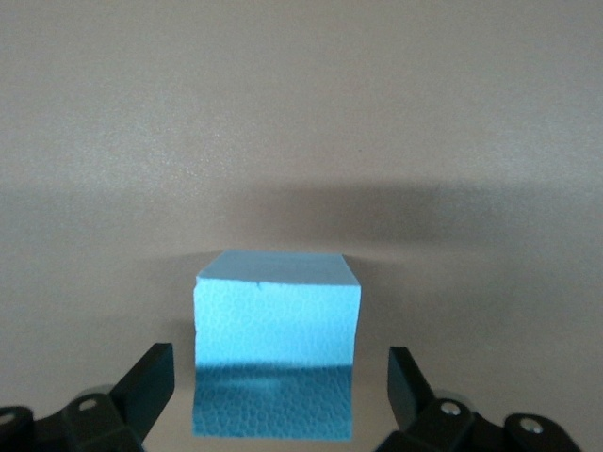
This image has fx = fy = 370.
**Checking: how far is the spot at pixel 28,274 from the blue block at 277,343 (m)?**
It's about 0.137 meters.

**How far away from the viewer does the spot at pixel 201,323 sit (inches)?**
Somewhere near 5.1 inches.

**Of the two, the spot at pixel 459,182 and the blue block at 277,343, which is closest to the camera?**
Closer: the blue block at 277,343

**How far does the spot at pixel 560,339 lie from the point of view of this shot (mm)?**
192 millimeters, roughly.

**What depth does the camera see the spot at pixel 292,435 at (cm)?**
Depth: 13.4 centimeters.

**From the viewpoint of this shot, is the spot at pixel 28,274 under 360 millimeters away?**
Yes.

